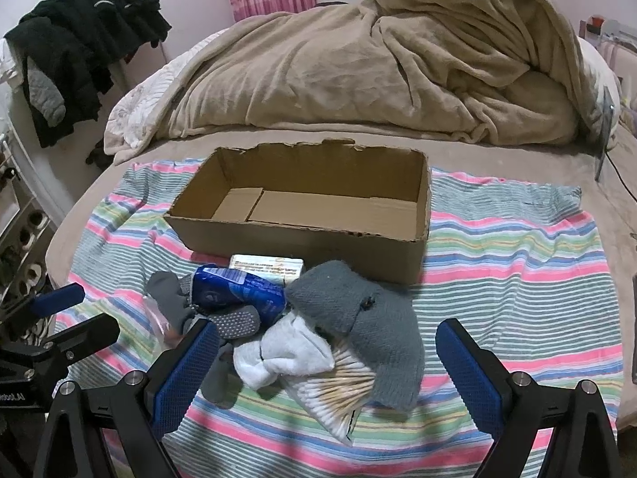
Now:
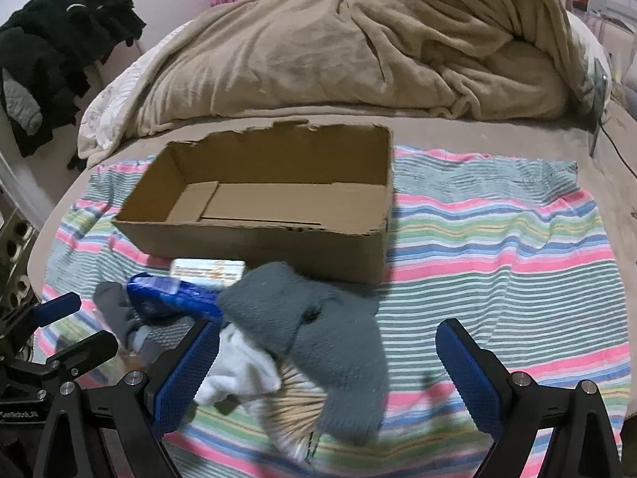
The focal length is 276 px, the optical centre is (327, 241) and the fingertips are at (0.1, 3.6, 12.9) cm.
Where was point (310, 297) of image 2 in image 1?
[366, 289]
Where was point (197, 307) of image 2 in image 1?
[262, 297]
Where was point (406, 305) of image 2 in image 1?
[435, 303]
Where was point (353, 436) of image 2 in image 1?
[396, 409]
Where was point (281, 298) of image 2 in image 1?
[344, 289]
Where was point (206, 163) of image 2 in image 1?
[253, 170]
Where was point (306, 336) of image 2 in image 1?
[364, 321]
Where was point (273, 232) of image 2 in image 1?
[334, 235]
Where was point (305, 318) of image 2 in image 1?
[363, 307]
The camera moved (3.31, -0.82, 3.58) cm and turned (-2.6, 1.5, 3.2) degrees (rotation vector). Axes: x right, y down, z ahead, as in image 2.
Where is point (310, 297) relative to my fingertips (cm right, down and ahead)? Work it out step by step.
Match in image 1: (366, 289)
Lens distortion: small
With the camera's turn undone = (366, 289) rotated by (2.6, -1.5, -3.2) degrees = (361, 274)
Shift in x = 361 - 310 = 51 px
Pixels from centre = 361 - 327 = 34 px
Depth = (focal length * move right - pixels from centre * move ahead) / shift = (276 * 3.31 - 34 * 3.58) / 51 = (913.56 - 121.72) / 51 = 791.84 / 51 = 15.5 cm
Right of the camera = (x - centre x) * depth / focal length = (310 - 327) * 15.5 / 276 = -1.0 cm
Down from the camera = (y - centre y) * depth / focal length = (297 - 241) * 15.5 / 276 = 3.1 cm
From the fingertips = (right, down, depth) - fingertips = (-1.0, 3.1, 15.5) - (0.1, 3.6, 12.9) = (-1.1, -0.5, 2.6) cm
If I closed now, would that point be between the fingertips? no
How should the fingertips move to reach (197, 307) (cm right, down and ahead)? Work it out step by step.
Match in image 1: (262, 297)
Lens distortion: too large to triangulate
Depth: about 16.2 cm
Right of the camera: about -8.4 cm
Down from the camera: about 4.3 cm
From the fingertips = (right, down, depth) - fingertips = (-8.4, 4.3, 16.2) - (0.1, 3.6, 12.9) = (-8.5, 0.7, 3.3) cm
If I closed now, would that point be between the fingertips? no
